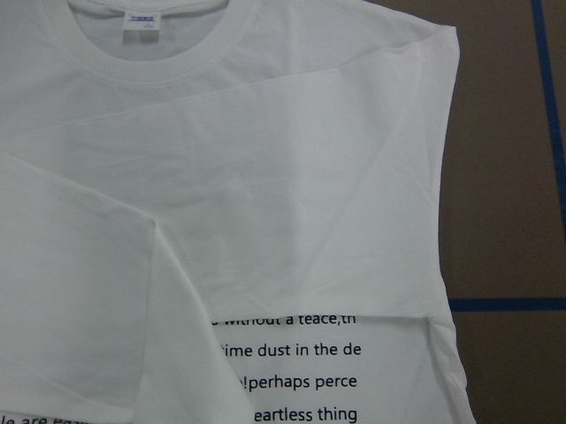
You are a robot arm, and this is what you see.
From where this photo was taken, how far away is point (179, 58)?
About 35.3 cm from the camera.
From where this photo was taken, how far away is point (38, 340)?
About 29.6 cm from the camera.
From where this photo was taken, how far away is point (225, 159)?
About 33.6 cm from the camera.
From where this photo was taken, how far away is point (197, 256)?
About 31.8 cm from the camera.
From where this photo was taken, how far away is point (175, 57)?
About 35.3 cm from the camera.
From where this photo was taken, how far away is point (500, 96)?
About 36.0 cm from the camera.
